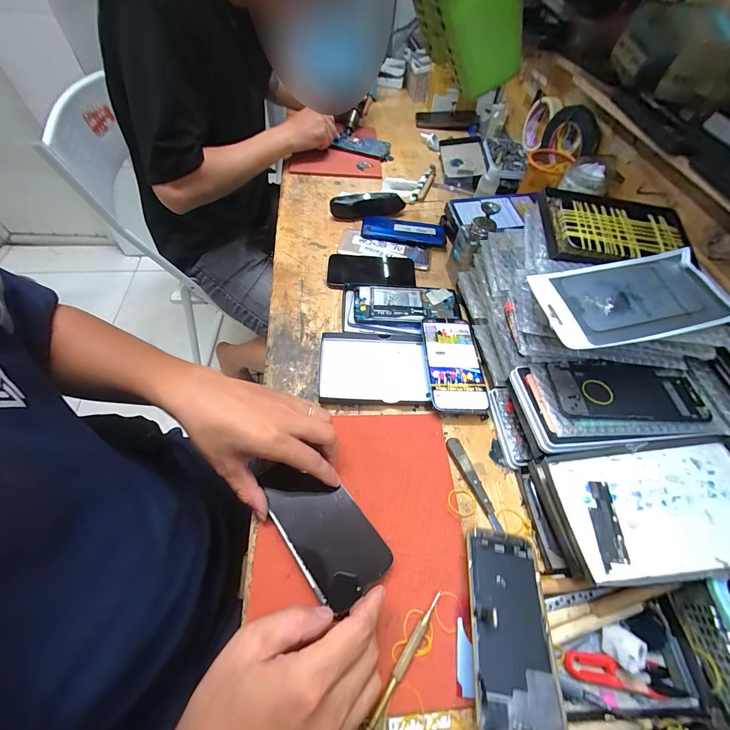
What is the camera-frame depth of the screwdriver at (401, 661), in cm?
26.7
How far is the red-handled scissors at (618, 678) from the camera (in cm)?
27.2
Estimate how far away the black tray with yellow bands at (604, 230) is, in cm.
36.5
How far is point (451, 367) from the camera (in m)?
0.424
